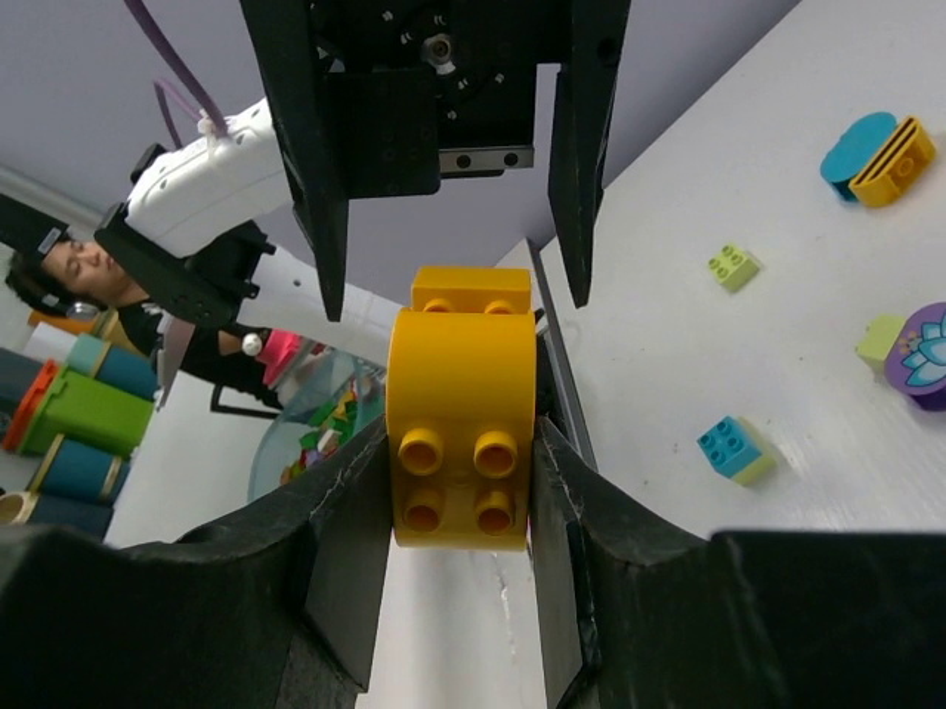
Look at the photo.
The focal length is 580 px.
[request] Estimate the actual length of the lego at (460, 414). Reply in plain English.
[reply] I'd put the lego at (460, 414) at 3.0 inches.
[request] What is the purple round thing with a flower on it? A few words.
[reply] A round toy block
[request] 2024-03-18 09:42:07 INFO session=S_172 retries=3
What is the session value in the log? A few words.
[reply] S_172
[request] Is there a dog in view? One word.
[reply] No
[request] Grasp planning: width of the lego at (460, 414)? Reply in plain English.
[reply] 1.3 inches or so.
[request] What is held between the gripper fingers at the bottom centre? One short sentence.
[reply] It is a yellow toy building block.
